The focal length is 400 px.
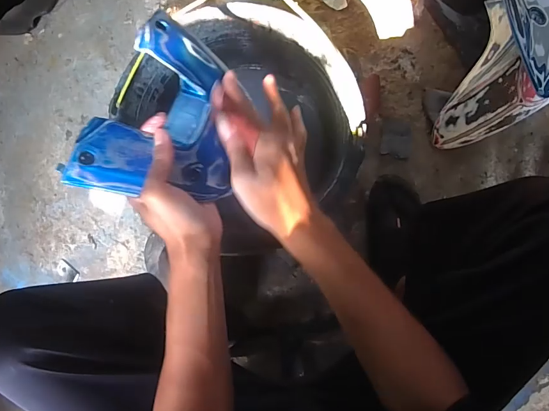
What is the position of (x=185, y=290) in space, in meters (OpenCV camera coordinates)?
(-0.080, 0.079, 0.349)

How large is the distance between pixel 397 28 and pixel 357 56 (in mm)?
104

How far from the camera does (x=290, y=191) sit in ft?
1.169

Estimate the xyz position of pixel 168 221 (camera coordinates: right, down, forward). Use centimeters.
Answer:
(-9.3, 1.4, 33.6)

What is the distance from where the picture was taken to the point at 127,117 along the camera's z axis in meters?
0.509

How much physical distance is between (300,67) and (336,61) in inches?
5.66

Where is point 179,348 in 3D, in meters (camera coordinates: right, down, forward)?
(-0.083, 0.135, 0.344)

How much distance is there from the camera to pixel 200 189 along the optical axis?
0.381 m

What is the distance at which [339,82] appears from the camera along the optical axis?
0.487 meters

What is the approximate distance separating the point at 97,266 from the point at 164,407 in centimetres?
50.8

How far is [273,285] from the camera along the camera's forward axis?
737mm

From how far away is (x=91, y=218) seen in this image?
0.764 meters

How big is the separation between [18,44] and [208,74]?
72.4cm

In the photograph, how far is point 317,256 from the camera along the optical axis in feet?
1.143

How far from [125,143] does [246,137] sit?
0.373ft

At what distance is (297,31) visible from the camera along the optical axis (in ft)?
1.602

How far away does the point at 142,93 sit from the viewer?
0.525 m

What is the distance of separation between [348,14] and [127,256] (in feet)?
2.191
